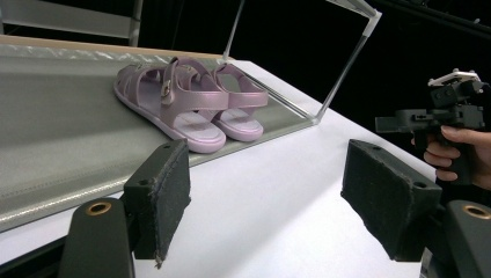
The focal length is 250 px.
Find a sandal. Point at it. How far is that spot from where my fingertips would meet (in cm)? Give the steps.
Where the fingertips would meet: at (268, 153), depth ~ 11.2 cm
Sandal: at (151, 90), depth ~ 30.7 cm
Forward = object depth - fingertip depth = 30.7 - 11.2 = 19.5 cm
Right of the fingertips ~ -12.5 cm
Down from the fingertips ~ -6.5 cm
Straight-line distance = sqrt(forward**2 + right**2 + down**2) = sqrt(19.5**2 + (-12.5)**2 + (-6.5)**2) = 24.1 cm
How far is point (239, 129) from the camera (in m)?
0.294
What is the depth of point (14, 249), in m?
0.136
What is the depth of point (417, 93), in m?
1.153
